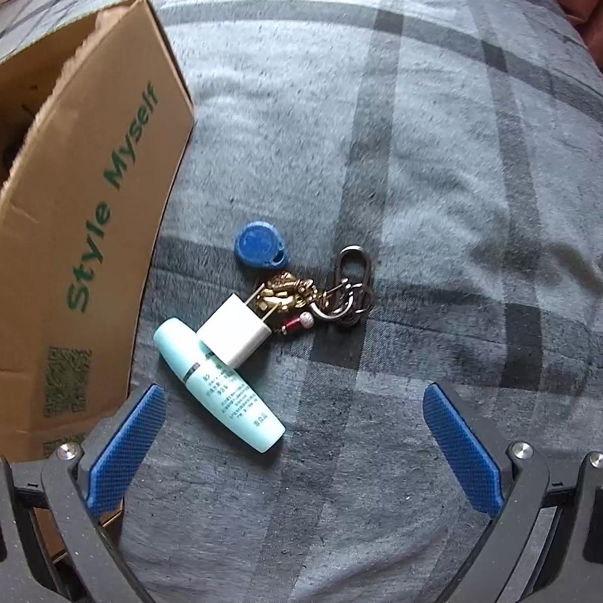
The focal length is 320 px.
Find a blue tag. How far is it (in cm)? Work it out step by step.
Pixel: (258, 246)
Endpoints: (235, 242), (285, 247)
Size in pixels = √((285 − 235)² + (247 − 242)²) = 50 px
Real size ≈ 2.9 cm
Distance = focal length × real size ÷ size in pixels = 320 × 2.9 ÷ 50 = 18.6 cm
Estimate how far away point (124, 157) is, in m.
0.132
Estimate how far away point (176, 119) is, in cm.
17.3
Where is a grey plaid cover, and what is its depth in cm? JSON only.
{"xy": [405, 101], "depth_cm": 19.6}
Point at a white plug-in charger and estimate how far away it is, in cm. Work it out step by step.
Pixel: (232, 331)
Endpoints: (213, 352), (254, 312)
Size in pixels = √((254 − 213)² + (352 − 312)²) = 57 px
Real size ≈ 2.9 cm
Distance = focal length × real size ÷ size in pixels = 320 × 2.9 ÷ 57 = 16.3 cm
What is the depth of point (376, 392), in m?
0.161
